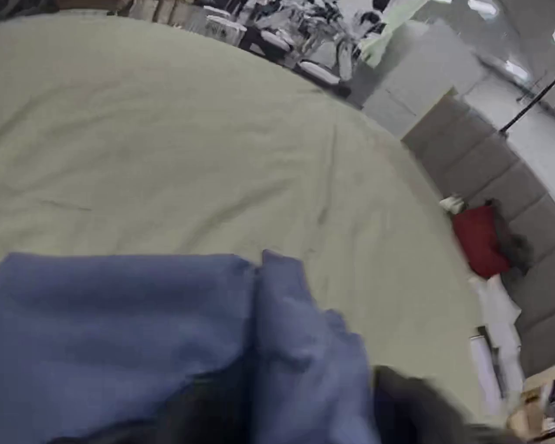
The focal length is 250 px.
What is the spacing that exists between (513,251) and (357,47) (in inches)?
110.26

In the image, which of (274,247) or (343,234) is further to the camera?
(343,234)

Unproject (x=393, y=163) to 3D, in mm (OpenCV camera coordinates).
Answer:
(325, -179, 652)

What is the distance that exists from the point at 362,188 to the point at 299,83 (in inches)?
18.98

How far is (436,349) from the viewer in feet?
0.796

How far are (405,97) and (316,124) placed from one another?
9.635 feet

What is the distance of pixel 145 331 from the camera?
0.317 feet

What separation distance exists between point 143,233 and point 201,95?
0.258m

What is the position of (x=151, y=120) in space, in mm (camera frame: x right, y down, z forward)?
(-136, -112, 238)

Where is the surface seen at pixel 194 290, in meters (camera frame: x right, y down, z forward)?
(-0.041, 0.032, 0.114)

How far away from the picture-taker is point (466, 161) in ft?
2.396

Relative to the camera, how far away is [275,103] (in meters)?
0.449

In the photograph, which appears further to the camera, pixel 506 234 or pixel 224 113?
pixel 506 234

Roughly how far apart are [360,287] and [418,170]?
0.791 meters

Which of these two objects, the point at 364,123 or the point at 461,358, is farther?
the point at 364,123

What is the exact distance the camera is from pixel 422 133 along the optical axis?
37.13 inches

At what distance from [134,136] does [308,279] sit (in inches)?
8.34

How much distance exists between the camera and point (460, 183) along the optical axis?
2.424ft

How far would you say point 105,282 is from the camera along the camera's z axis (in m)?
0.100

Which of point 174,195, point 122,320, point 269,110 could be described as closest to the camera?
point 122,320

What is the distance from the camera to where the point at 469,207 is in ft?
2.254

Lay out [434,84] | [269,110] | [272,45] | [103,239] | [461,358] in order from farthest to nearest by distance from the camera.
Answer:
1. [272,45]
2. [434,84]
3. [269,110]
4. [461,358]
5. [103,239]

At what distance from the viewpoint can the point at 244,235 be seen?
0.660ft
